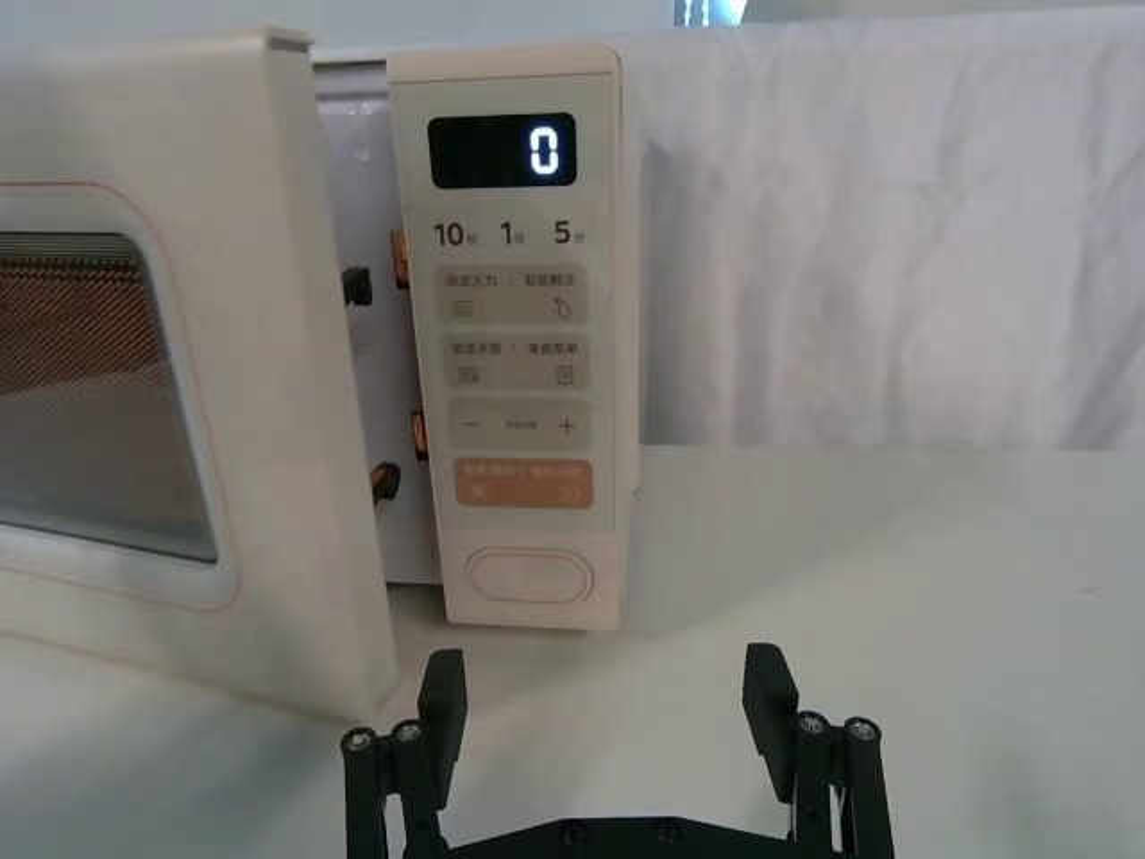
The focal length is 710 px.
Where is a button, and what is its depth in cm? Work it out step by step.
Location: (507, 573)
Edge pixels: (467, 573), (592, 578)
Apparent span = √((592 - 467)² + (578 - 573)²) = 125 px
Real span ≈ 5.6 cm
Distance from the camera = focal length · real span / apparent span = 710 · 5.6 / 125 = 31.8 cm
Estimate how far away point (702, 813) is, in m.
0.250
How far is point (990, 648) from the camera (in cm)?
32.6
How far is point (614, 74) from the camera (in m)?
0.238
